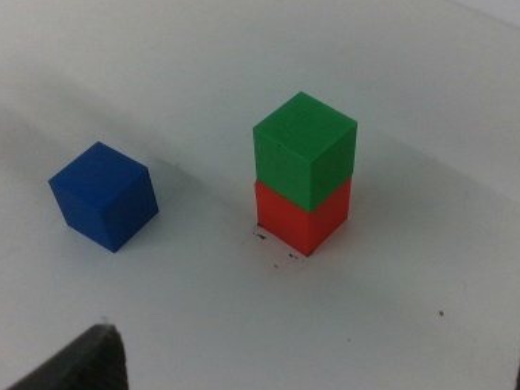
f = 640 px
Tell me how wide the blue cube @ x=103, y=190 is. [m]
0.073
